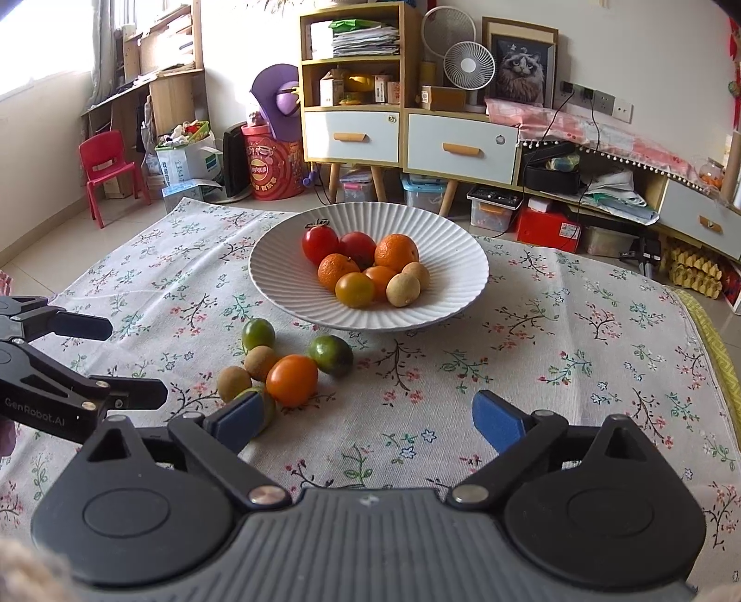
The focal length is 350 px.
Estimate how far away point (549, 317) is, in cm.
27.9
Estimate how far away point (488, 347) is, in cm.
25.7
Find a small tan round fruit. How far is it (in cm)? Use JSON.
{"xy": [402, 289], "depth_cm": 26.3}
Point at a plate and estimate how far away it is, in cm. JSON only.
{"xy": [451, 253], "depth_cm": 32.0}
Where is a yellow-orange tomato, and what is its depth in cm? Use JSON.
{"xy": [294, 375], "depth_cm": 21.4}
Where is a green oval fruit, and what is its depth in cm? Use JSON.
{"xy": [330, 352], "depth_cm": 22.9}
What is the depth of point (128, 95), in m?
1.33
